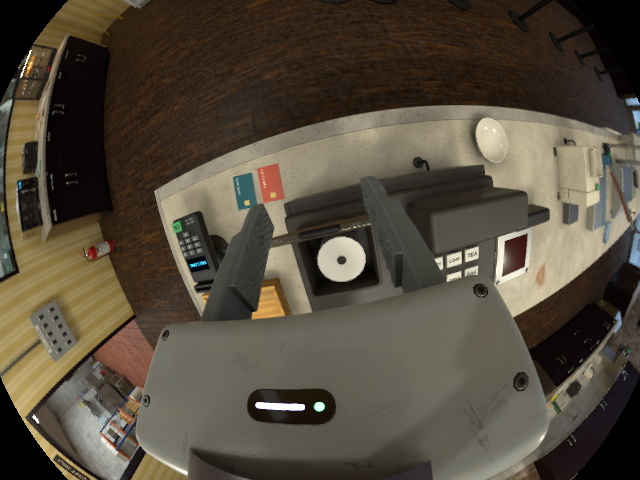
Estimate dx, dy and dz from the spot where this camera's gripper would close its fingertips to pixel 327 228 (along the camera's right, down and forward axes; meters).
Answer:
(0.009, 0.021, -0.004)

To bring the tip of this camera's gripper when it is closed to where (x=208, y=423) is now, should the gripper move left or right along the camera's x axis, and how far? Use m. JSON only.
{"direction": "left", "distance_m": 0.021}

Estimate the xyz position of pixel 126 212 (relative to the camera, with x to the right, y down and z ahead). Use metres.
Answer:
(-2.028, -0.288, 1.520)

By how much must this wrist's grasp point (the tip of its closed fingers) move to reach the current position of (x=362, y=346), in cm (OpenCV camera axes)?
(1.3, 5.1, -10.4)

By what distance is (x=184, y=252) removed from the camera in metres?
0.434

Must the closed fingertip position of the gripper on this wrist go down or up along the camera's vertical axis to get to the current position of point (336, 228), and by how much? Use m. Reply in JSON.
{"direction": "down", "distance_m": 0.021}

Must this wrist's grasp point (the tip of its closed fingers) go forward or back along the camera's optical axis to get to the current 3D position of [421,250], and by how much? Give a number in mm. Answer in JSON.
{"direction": "back", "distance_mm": 74}

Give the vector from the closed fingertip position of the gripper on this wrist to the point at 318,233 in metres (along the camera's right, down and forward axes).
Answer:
(0.003, 0.024, -0.004)

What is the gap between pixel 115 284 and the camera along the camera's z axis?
68.62 inches

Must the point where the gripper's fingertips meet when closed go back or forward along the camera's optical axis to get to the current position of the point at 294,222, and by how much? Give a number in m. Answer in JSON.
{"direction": "forward", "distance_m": 0.196}

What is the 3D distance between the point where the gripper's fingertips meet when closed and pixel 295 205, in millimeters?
219

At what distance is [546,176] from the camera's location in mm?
380

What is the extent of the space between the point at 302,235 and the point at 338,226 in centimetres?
2.5

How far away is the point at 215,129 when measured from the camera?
1.268 metres

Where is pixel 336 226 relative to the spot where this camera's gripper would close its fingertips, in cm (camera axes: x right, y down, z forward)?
(1.5, 2.0, -0.5)

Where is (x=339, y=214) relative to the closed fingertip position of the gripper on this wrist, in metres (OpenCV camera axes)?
(0.034, -0.010, 0.173)

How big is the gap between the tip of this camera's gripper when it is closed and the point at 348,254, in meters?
0.160

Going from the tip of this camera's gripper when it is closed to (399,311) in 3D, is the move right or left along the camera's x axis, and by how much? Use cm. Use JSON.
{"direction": "right", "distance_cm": 2.2}
